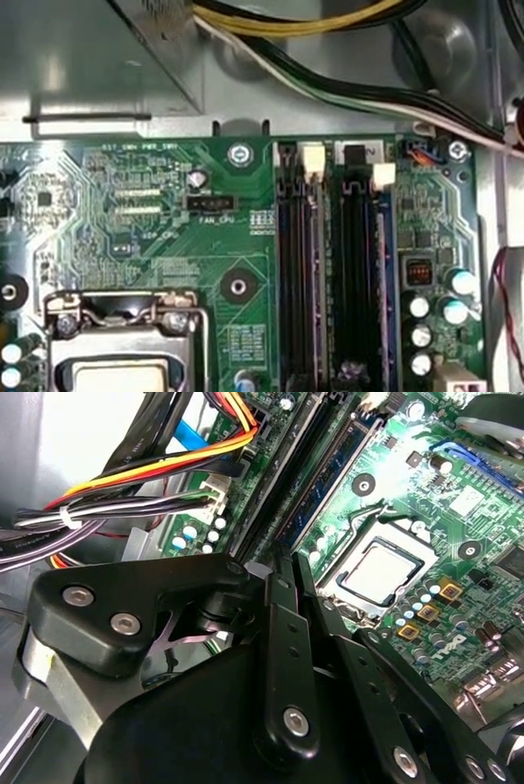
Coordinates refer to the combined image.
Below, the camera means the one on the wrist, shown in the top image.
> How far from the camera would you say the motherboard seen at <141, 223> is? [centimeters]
approximately 19.8 cm
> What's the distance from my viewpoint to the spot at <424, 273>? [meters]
approximately 0.189 m
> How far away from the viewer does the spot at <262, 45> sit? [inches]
approximately 7.4 in
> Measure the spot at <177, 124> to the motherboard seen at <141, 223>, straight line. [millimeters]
approximately 36 mm
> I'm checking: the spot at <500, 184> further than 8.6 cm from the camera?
yes
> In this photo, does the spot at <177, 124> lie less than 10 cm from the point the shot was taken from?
no
